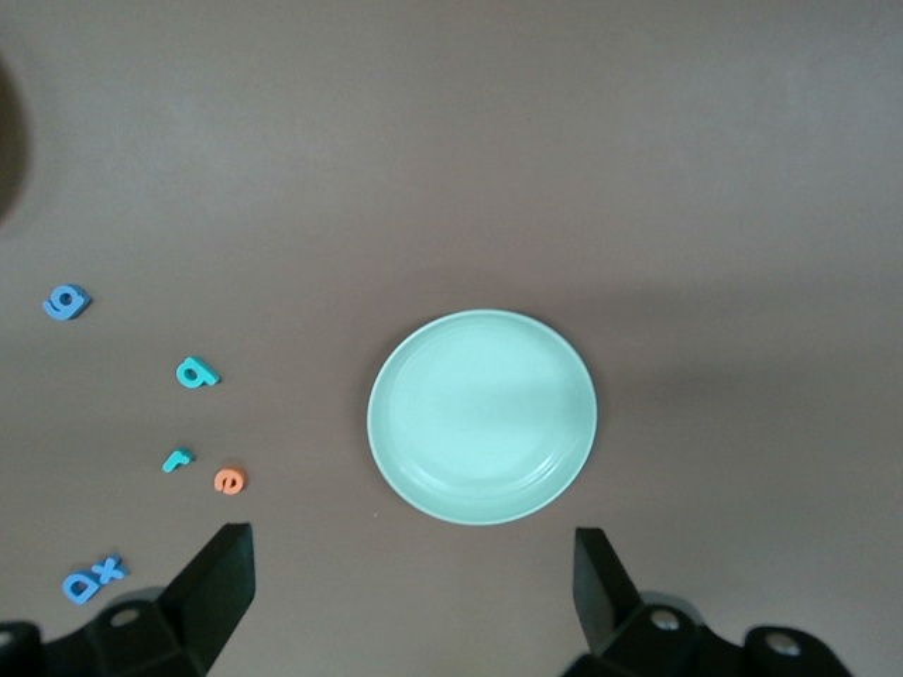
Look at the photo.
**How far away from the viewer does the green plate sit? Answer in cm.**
49.2

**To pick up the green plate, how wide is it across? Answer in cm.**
19.7

